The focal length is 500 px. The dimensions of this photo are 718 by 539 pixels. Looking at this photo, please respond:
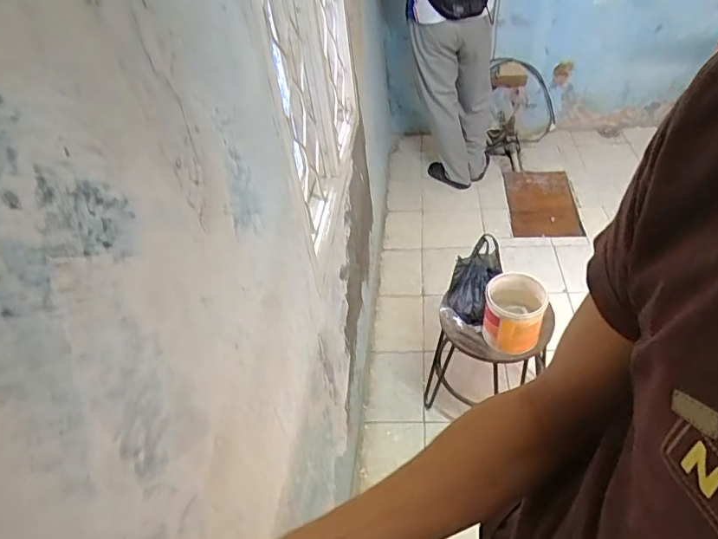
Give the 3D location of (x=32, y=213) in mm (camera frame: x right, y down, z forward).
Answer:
(-221, -38, 354)

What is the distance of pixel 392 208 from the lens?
2616mm

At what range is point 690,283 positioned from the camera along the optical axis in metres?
0.229

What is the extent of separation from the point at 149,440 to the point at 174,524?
0.112 m

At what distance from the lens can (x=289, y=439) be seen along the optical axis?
911 mm

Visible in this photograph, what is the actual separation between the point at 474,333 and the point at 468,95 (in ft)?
5.204

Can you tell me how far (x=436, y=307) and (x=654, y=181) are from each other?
5.824 ft

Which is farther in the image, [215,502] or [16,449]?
[215,502]

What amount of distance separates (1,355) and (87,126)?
7.27 inches

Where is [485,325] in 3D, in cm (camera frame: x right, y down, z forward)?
(33.2, 14.6, 130.4)

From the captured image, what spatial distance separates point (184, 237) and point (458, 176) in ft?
7.963

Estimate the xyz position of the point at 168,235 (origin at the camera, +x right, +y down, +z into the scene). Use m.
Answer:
(-0.194, -0.035, 0.525)

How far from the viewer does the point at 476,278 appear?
57.07 inches

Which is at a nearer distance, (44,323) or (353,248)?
(44,323)

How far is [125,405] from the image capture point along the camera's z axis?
17.81 inches

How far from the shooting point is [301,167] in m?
1.408

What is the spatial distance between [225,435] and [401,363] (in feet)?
4.121

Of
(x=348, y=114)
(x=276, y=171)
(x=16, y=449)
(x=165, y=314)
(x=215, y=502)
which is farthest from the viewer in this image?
(x=348, y=114)

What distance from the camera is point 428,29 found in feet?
6.879

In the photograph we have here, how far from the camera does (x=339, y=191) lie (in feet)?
4.992

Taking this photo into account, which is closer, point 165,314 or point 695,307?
point 695,307

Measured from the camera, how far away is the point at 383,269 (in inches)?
88.89

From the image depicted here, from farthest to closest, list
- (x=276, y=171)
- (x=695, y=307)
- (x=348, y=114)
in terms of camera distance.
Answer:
1. (x=348, y=114)
2. (x=276, y=171)
3. (x=695, y=307)
